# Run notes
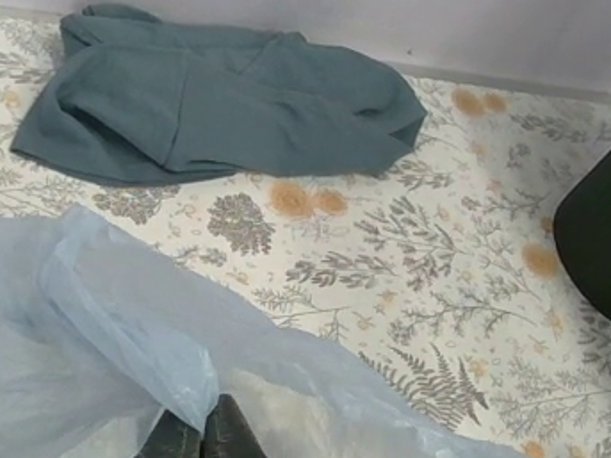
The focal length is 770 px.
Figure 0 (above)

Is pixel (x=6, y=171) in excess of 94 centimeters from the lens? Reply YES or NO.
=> NO
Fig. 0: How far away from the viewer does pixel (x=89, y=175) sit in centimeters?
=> Around 59.8 centimeters
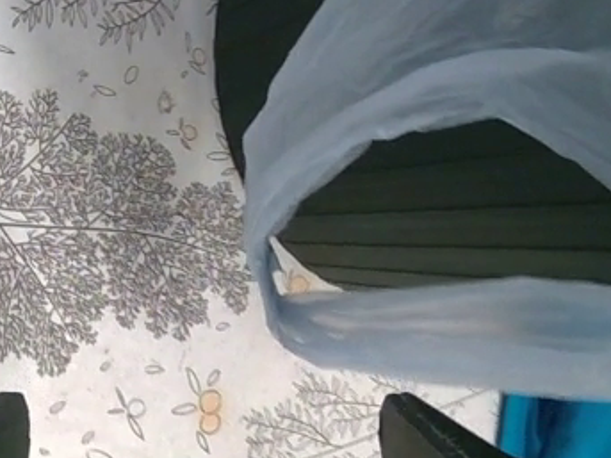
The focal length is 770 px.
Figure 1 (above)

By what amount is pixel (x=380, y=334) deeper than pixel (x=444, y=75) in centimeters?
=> Around 5.5 centimeters
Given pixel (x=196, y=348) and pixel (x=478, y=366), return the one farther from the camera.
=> Pixel (x=196, y=348)
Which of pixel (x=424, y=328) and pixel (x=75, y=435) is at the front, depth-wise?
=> Pixel (x=424, y=328)
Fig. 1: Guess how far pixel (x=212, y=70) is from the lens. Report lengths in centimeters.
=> Around 28.8 centimeters
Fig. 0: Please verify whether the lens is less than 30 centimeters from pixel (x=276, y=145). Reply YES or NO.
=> NO
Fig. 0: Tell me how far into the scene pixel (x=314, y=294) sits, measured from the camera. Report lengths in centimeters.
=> Around 63.0 centimeters
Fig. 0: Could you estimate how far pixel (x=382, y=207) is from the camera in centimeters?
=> Around 72.3 centimeters
